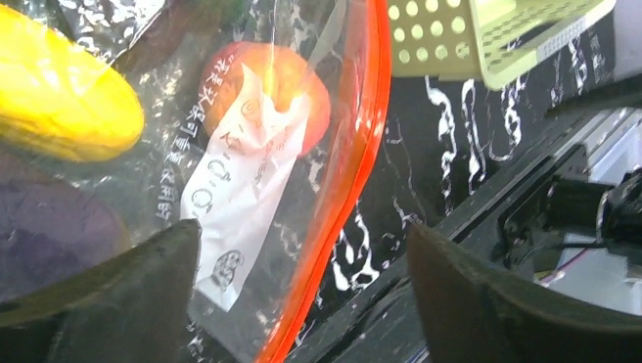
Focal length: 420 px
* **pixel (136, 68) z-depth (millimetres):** 200
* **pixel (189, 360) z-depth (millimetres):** 245
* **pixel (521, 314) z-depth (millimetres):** 70
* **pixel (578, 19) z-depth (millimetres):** 318
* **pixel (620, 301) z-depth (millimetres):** 715
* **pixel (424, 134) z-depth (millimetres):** 350
